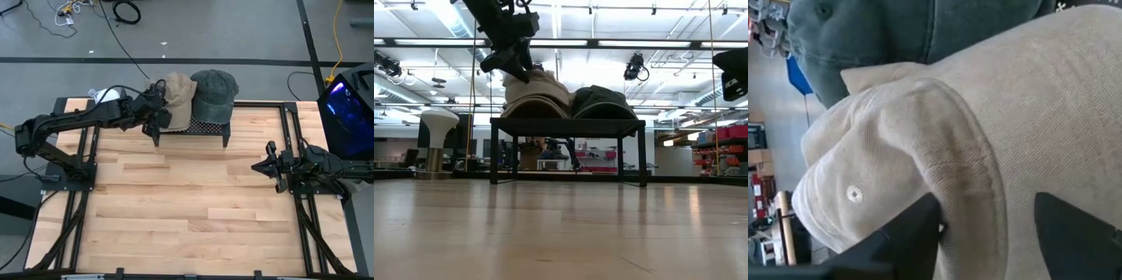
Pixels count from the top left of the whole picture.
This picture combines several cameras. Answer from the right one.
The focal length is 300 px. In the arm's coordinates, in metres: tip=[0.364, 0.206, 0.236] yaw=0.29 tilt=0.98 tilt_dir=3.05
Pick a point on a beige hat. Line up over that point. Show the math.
Beige hat: pixel (1053, 125)
Where the gripper would land: (990, 208)
Gap right in the image ≈ 0.014 m
Gap up in the image ≈ 0.030 m
Image right, in the arm's axes = (cos(yaw), sin(yaw)) = (cos(0.29), sin(0.29)) = (0.958, 0.286)
Image up, in the arm's axes = (-sin(yaw), cos(yaw)) = (-0.286, 0.958)
Move = gap right × image right + gap up × image up = 0.014 × (0.958, 0.286) + 0.030 × (-0.286, 0.958) = (0.005, 0.033) m
Target = tip + move = (0.364, 0.206) + (0.005, 0.033) = (0.369, 0.239) m
Length of the move = √(0.005² + 0.033²) = 0.033 m
Lined up before moving (within 0.02 m)? 0.033 ≥ 0.02, so no
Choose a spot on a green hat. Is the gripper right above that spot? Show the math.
Green hat: pixel (905, 22)
Where the gripper would land: (990, 208)
Gap right in the image ≈ -0.106 m
Gap up in the image ≈ 0.106 m
Image right, in the arm's axes = (cos(yaw), sin(yaw)) = (cos(0.29), sin(0.29)) = (0.958, 0.286)
Image up, in the arm's axes = (-sin(yaw), cos(yaw)) = (-0.286, 0.958)
Move = gap right × image right + gap up × image up = -0.106 × (0.958, 0.286) + 0.106 × (-0.286, 0.958) = (-0.132, 0.071) m
Target = tip + move = (0.364, 0.206) + (-0.132, 0.071) = (0.232, 0.277) m
Length of the move = √((-0.132)² + 0.071²) = 0.150 m
Lined up (within 0.02 m)? 0.150 ≥ 0.02, so no
